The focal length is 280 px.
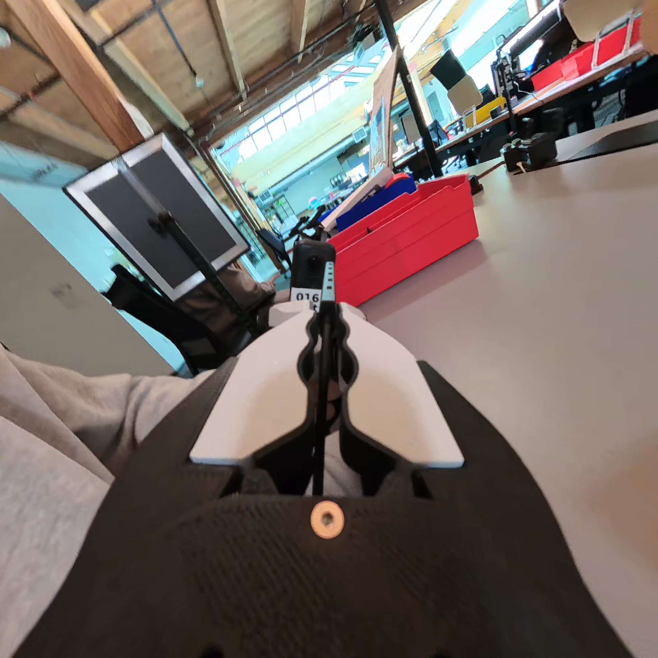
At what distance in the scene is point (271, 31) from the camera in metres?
4.459

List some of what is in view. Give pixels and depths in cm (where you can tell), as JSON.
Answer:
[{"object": "thin black cord", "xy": [322, 392]}, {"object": "thin flat strip", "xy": [329, 281], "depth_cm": 15.5}, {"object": "table", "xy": [534, 338], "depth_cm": 23.6}, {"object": "framed panel", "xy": [195, 202], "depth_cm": 67.6}, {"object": "red bin", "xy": [402, 241], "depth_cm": 44.9}]

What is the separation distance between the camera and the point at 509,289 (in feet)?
1.014

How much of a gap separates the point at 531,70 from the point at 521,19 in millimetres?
4441

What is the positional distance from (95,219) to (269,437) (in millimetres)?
787

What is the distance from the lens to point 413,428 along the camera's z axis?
0.072m

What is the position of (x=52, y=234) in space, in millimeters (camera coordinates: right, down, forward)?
(-3351, -1145, 3346)

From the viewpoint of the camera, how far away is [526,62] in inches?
97.49

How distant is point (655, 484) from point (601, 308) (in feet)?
0.483

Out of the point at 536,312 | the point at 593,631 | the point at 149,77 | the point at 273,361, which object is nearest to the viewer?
the point at 593,631

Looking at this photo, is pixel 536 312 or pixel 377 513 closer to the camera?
pixel 377 513

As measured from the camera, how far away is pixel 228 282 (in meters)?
1.149

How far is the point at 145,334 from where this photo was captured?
383.4cm

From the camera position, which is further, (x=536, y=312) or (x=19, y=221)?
(x=19, y=221)

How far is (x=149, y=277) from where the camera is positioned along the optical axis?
0.666m

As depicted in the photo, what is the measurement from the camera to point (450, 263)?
443 mm

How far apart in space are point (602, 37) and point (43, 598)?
2652 mm

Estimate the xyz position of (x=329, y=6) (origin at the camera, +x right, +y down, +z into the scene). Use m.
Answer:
(0.009, -5.558, 4.756)
